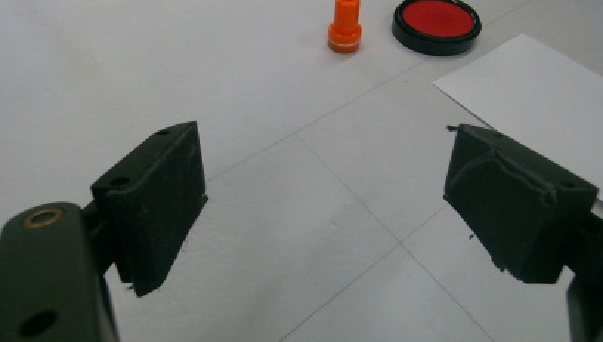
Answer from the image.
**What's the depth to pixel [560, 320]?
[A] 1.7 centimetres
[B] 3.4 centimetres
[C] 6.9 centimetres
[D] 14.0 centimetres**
D

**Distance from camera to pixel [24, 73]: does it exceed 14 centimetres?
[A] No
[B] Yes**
B

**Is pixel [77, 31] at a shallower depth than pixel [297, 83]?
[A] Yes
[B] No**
B

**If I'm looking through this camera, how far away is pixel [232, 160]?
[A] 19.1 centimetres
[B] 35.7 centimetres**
A

